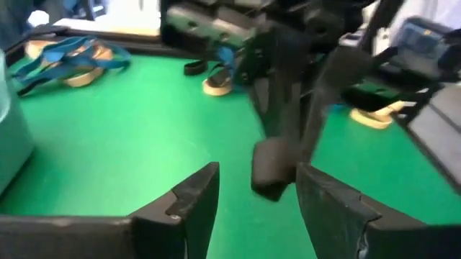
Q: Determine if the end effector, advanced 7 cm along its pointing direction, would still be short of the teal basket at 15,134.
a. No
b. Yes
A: b. Yes
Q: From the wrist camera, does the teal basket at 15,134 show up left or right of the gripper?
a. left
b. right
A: a. left
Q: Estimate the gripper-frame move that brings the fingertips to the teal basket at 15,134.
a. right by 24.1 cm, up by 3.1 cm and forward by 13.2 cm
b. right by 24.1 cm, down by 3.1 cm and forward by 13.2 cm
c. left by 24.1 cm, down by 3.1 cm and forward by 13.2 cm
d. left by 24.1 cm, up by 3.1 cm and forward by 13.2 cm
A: c. left by 24.1 cm, down by 3.1 cm and forward by 13.2 cm
